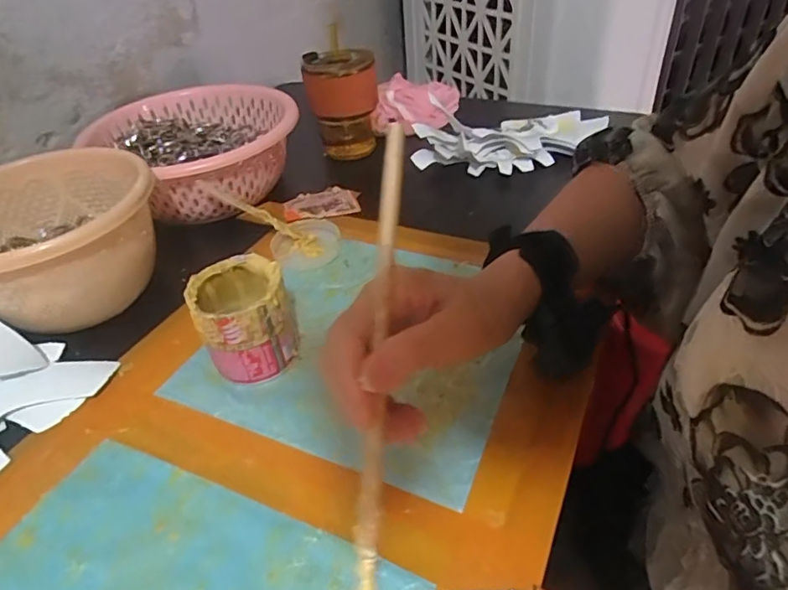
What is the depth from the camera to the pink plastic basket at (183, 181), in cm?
60.0
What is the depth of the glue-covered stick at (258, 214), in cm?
52.9
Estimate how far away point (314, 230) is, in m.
0.52
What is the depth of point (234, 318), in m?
0.37
